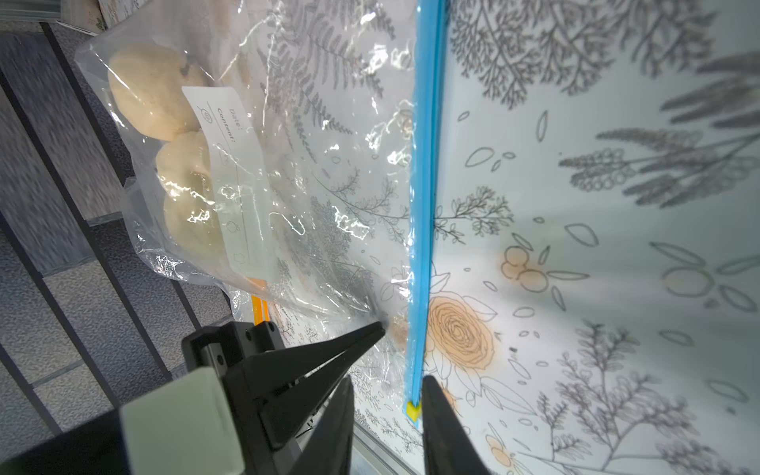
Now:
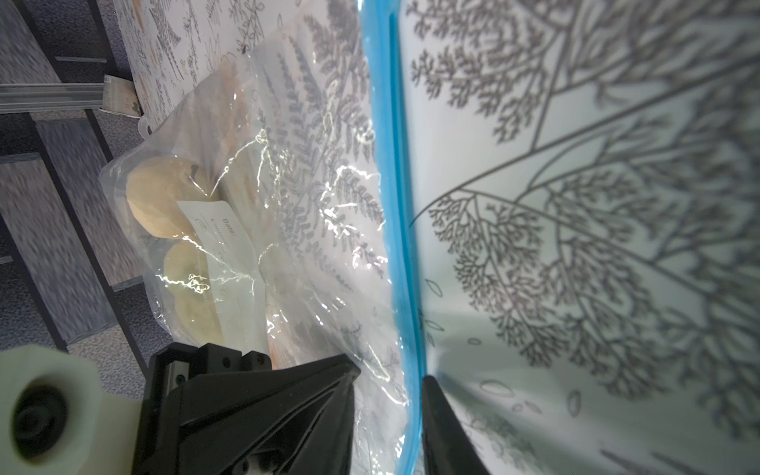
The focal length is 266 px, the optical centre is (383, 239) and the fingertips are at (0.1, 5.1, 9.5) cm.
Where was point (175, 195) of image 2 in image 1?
[167, 87]
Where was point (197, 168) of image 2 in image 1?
[190, 60]
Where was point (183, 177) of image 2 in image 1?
[175, 68]
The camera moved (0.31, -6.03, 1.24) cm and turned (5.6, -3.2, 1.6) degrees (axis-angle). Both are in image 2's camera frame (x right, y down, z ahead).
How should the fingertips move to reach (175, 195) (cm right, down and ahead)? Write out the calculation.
In image 1: (167, 87)
Lens distortion: small, but non-square pixels can throw off triangulation
Depth ≈ 22.3 cm
Right of the camera ≈ -17.5 cm
Down from the camera ≈ -3.4 cm
Offset = (right, down, depth) − fingertips = (-17.5, -3.4, 22.3) − (0.1, 5.1, 9.5) = (-17.6, -8.5, 12.8) cm
Is that point where the fingertips would close? no
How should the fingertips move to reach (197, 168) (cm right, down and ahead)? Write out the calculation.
In image 1: (190, 60)
Lens distortion: small, but non-square pixels can throw off triangulation
Depth ≈ 24.3 cm
Right of the camera ≈ -17.0 cm
Down from the camera ≈ -6.1 cm
Offset = (right, down, depth) − fingertips = (-17.0, -6.1, 24.3) − (0.1, 5.1, 9.5) = (-17.1, -11.2, 14.8) cm
Is that point where the fingertips would close? no
